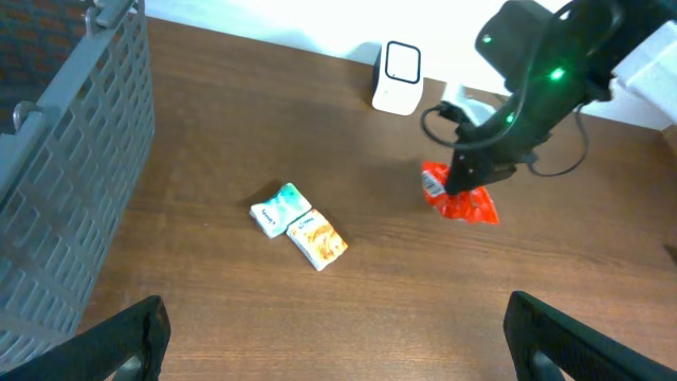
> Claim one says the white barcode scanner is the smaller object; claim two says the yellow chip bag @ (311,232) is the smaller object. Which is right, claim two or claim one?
claim two
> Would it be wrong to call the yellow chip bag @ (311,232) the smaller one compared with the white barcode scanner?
no
